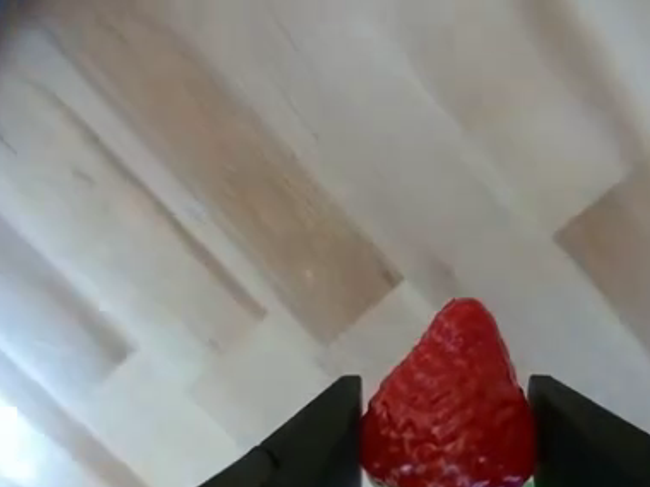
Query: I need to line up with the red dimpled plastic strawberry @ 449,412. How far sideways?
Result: Left 0.3 centimeters.
